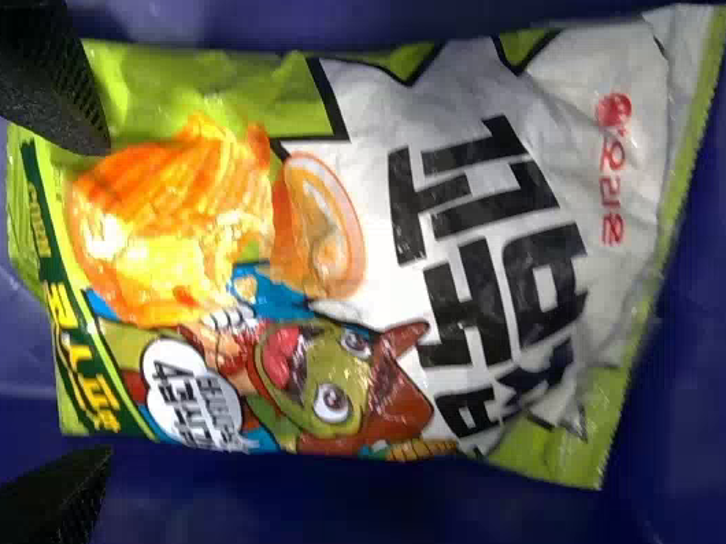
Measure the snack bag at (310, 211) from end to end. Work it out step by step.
True size ≈ 22.5 cm
Edges: (7, 181), (667, 248)
Apparent size = √((667 - 7)² + (248 - 181)²) = 663 px
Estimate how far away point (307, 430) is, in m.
0.192
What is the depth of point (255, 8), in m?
0.191
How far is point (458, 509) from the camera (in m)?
0.205
